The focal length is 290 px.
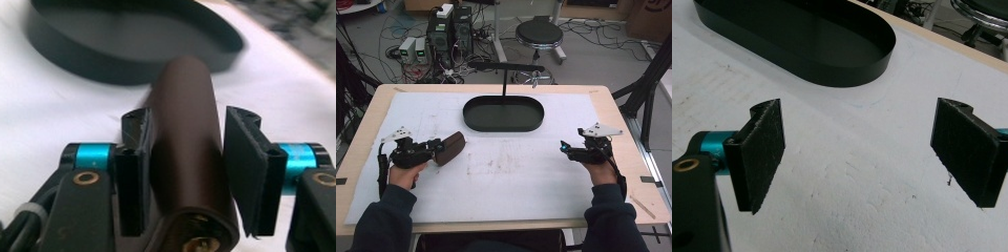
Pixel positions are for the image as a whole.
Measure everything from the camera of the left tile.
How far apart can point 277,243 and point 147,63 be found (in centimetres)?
17.4

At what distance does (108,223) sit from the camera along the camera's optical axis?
5.8cm

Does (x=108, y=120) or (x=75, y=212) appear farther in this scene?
(x=108, y=120)

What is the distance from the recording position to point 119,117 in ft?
0.755

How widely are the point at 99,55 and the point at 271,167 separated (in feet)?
0.618

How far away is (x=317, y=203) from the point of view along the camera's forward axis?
0.064 metres

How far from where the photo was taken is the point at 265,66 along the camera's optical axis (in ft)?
1.516

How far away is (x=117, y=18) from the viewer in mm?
360

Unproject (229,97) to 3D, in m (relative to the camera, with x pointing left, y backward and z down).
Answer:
(-0.070, -0.335, -0.033)

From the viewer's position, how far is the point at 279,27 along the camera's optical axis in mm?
3610

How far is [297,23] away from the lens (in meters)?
3.505

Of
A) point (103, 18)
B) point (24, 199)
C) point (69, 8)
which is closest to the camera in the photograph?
point (24, 199)

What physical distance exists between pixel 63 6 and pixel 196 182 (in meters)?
0.294

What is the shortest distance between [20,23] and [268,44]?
17.38 inches

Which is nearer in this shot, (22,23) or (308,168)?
(308,168)

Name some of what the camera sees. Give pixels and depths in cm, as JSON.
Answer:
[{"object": "brown zipped pouch", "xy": [184, 143], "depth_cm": 11.0}]

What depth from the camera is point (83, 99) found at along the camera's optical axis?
0.744 feet

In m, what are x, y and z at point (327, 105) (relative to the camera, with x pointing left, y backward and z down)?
(-0.246, -0.453, -0.032)
